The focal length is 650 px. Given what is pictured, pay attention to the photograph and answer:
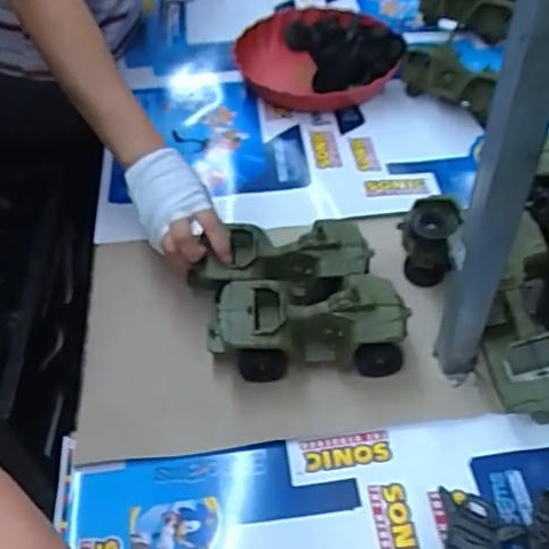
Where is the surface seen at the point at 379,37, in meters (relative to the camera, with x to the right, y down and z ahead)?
(0.148, -0.333, 0.906)

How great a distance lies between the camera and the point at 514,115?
1.374 ft

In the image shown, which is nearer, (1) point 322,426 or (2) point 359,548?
(2) point 359,548

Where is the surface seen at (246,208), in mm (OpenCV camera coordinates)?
(-34, -81, 794)

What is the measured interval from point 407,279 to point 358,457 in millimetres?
224

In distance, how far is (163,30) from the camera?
1042 millimetres

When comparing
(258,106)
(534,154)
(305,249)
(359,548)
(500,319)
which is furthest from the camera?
(258,106)

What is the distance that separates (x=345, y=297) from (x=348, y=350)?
0.05 meters

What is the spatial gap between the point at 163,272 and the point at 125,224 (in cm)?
11.2

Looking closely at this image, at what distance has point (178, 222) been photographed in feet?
2.06

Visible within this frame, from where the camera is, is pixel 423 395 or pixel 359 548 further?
pixel 423 395

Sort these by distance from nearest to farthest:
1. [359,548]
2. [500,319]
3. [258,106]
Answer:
[359,548] < [500,319] < [258,106]

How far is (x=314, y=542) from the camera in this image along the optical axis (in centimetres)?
53.6

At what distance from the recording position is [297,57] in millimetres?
965

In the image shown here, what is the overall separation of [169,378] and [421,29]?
0.76 meters

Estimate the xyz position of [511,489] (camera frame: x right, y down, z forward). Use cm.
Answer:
(20.2, 18.3, 56.0)

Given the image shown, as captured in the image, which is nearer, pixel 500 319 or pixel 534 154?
pixel 534 154

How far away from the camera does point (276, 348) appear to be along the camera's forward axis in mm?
595

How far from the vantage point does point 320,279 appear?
648mm

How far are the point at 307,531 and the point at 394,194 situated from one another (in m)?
0.42

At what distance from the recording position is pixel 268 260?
2.214 ft

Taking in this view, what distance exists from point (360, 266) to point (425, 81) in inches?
14.81

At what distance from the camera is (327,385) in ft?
2.10
